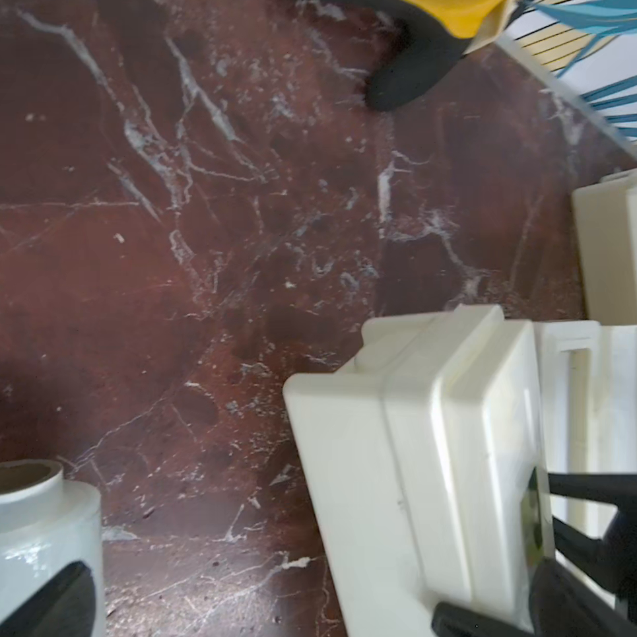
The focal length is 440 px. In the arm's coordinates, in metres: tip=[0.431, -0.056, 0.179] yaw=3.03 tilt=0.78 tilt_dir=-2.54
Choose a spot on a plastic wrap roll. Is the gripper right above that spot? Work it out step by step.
Plastic wrap roll: pixel (10, 522)
Spot straight below the gripper: (120, 437)
Error right in the picture ≈ -0.048 m
Error up in the picture ≈ -0.011 m
Picture right, in the arm's axes = (cos(yaw), sin(yaw)) = (cos(3.03), sin(3.03)) = (-0.994, 0.111)
Picture up, in the arm's axes = (-sin(yaw), cos(yaw)) = (-0.111, -0.994)
Move = error right · picture right + error up · picture up = -0.048 · (-0.994, 0.111) + (-0.011) · (-0.111, -0.994) = (0.049, 0.006) m
New position = tip + move = (0.431, -0.056) + (0.049, 0.006) = (0.480, -0.050) m
Length of the move = √(0.049² + 0.006²) = 0.049 m
Lined up (within 0.02 m)? 0.049 ≥ 0.02, so no
